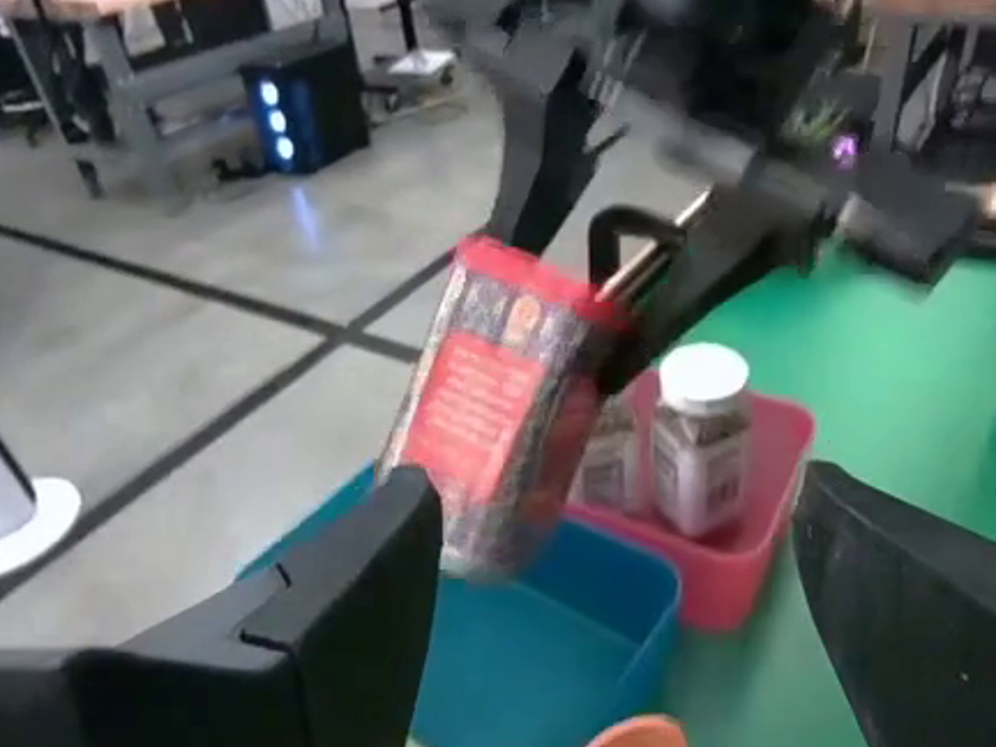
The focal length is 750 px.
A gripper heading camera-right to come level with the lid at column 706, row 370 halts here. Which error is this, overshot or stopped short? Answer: stopped short
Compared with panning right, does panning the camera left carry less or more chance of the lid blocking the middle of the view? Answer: less
